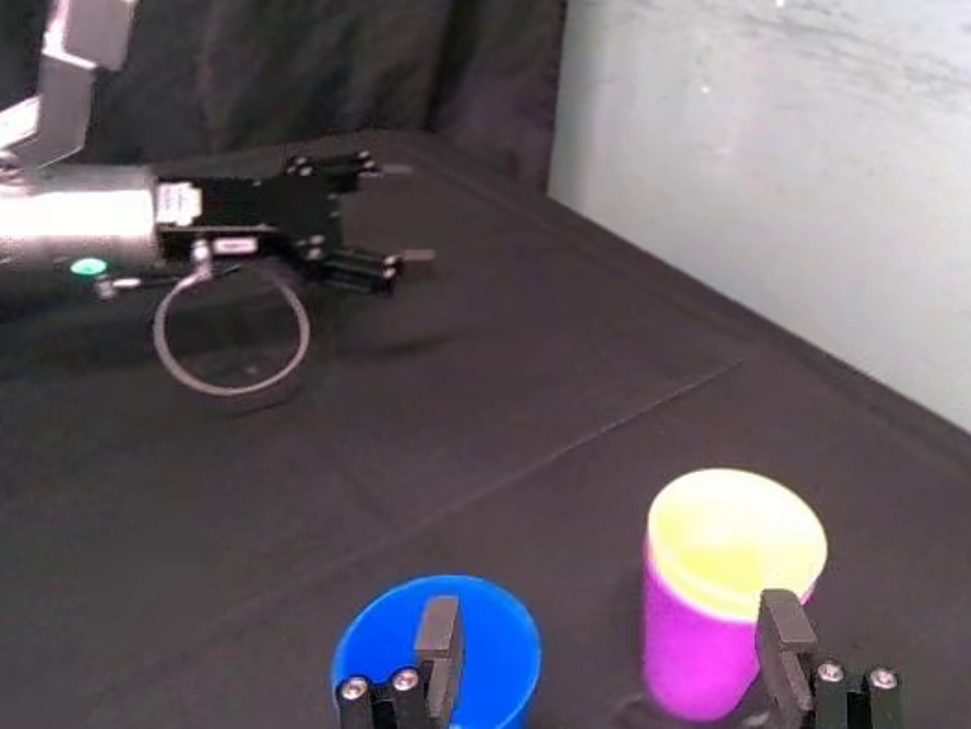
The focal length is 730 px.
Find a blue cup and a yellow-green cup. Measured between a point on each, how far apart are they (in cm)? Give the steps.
Blue cup: at (498, 667), depth ~ 26.6 cm
Yellow-green cup: at (735, 539), depth ~ 27.0 cm
Difference in the image plane ~ 9.9 cm
Depth difference = 27.0 - 26.6 = 0.4 cm
Total distance = sqrt(difference in the image plane**2 + depth difference**2) = sqrt(9.9**2 + 0.4**2) = 9.9 cm
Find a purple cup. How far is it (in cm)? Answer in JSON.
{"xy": [694, 650], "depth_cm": 26.9}
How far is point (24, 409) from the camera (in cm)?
43.1
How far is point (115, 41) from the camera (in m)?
0.303
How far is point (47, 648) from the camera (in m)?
0.310
